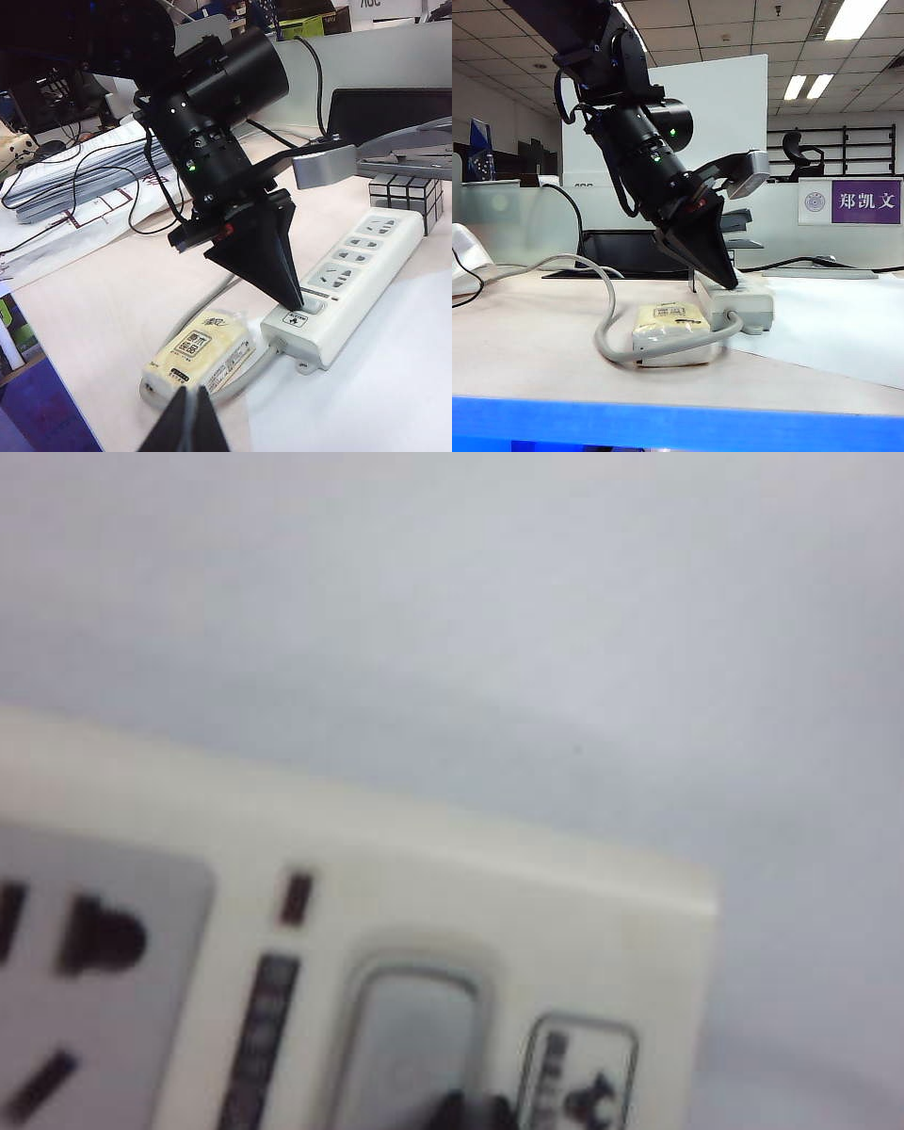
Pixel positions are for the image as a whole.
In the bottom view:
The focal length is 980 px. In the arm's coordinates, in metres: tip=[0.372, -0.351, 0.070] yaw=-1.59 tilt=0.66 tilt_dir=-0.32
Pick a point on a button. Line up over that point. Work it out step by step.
Button: pixel (405, 1052)
Going straight down, the gripper lands at: (473, 1121)
Error right in the image ≈ -0.007 m
Error up in the image ≈ 0.007 m
Image right, in the arm's axes = (cos(yaw), sin(yaw)) = (cos(-1.59), sin(-1.59)) = (-0.019, -1.000)
Image up, in the arm's axes = (-sin(yaw), cos(yaw)) = (1.000, -0.019)
Move = error right · image right + error up · image up = -0.007 · (-0.019, -1.000) + 0.007 · (1.000, -0.019) = (0.007, 0.007) m
Goal = tip + move = (0.372, -0.351) + (0.007, 0.007) = (0.379, -0.344) m
Length of the move = √(0.007² + 0.007²) = 0.010 m
Already lined up (within 0.02 m)? 0.010 < 0.02, so yes
